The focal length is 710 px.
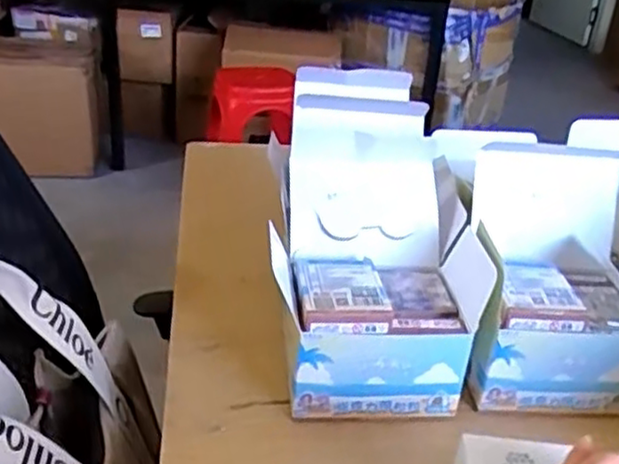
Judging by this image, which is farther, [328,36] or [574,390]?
[328,36]

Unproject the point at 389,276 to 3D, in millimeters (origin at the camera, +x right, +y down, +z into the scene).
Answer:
(69, 38, 616)

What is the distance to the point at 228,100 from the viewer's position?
2229 mm

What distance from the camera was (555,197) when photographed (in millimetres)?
648

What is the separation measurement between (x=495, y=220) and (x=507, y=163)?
0.056 metres

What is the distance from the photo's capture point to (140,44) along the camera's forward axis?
2.607 metres

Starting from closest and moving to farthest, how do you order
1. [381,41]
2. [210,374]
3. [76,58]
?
[210,374], [76,58], [381,41]

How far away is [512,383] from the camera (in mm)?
581

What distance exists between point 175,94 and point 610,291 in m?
2.225

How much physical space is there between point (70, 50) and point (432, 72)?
1292 millimetres

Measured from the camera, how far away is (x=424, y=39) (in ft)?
8.152

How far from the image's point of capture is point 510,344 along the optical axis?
0.563m

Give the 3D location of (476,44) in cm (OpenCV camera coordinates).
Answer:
(60.8, -68.5, 257.8)

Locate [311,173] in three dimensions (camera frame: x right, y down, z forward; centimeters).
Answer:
(0.2, -5.4, 65.5)

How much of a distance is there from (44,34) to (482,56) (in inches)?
63.44

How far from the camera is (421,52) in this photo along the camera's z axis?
2548 millimetres

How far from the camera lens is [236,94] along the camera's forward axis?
2183mm

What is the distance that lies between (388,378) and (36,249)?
37.5 cm

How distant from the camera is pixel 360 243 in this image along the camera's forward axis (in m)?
0.626

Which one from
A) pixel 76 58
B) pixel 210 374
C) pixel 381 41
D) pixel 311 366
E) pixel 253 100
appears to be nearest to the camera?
pixel 311 366

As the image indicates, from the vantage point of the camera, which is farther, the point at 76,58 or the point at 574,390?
the point at 76,58

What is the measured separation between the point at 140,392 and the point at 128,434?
0.120m
